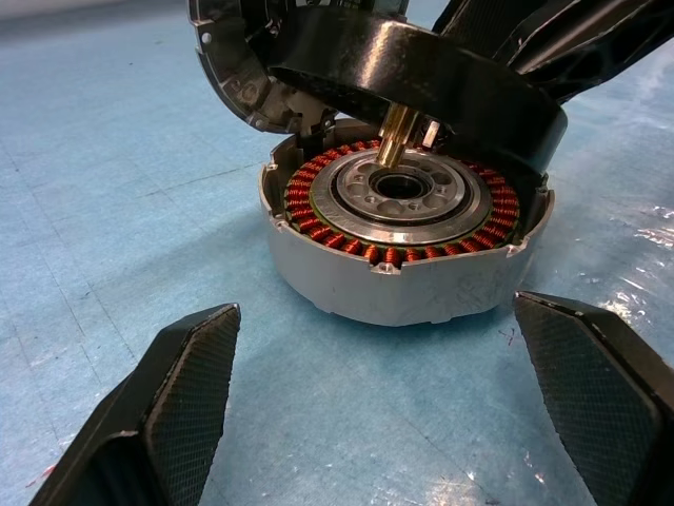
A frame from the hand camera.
> Tell me if the brass shaft at pixel (393, 137) is beyond 240 mm from the camera. (Y/N)
N.
> How far back from the lens is the point at (132, 72) (millimetres)? Digits only.
298
> Do you think the point at (331, 251) or the point at (241, 274) is closer to the camera?
point at (331, 251)
> Which is closer to where the photo was taken from, the point at (120, 312) or the point at (448, 91)?
point at (448, 91)
> Estimate the true distance between the point at (409, 178) and the brass shaft at pixel (393, 137). (Unit: millimetres) Digits only.
28
